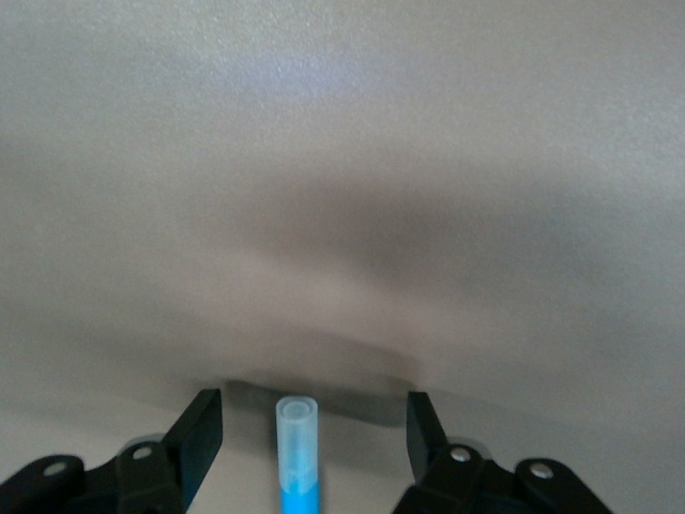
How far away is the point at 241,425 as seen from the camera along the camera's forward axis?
16.2cm

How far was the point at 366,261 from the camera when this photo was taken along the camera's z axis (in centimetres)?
13.8

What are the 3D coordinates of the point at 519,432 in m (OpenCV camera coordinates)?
(0.066, 0.065, 0.154)

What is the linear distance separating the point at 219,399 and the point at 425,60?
13.5 centimetres

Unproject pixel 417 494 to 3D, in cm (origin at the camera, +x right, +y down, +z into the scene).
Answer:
(1.6, 5.1, 9.0)

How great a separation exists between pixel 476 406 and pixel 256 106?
0.13 meters

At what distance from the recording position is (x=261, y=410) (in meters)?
0.16

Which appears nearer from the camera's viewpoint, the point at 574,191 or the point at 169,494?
the point at 169,494

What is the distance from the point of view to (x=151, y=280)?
14.6 centimetres

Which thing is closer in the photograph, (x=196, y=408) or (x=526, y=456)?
(x=196, y=408)

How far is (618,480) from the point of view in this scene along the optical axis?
0.16m

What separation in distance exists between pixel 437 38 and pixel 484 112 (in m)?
0.03

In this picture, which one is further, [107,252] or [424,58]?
[107,252]

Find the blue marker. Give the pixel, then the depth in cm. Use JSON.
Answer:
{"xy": [297, 455], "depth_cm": 15.1}

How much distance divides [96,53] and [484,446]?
18.9 centimetres

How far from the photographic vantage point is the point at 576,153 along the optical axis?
0.407 feet

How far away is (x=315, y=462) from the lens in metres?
0.16

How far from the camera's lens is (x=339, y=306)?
144mm
